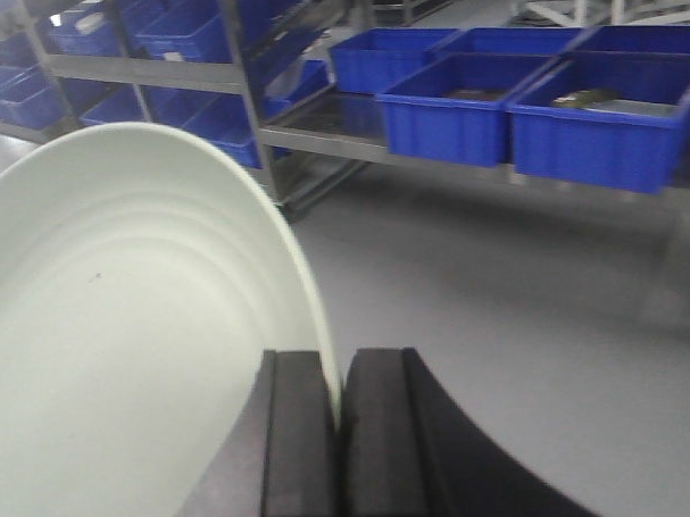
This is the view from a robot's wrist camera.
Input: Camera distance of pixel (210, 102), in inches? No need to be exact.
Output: 95 inches.
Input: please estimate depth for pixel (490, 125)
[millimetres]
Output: 1352 millimetres.
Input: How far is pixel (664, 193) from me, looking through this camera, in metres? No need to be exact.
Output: 1.21 metres.
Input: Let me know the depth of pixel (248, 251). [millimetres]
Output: 193 millimetres.
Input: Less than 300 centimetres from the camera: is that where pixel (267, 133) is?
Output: Yes.
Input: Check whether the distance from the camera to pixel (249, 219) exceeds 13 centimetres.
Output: Yes.
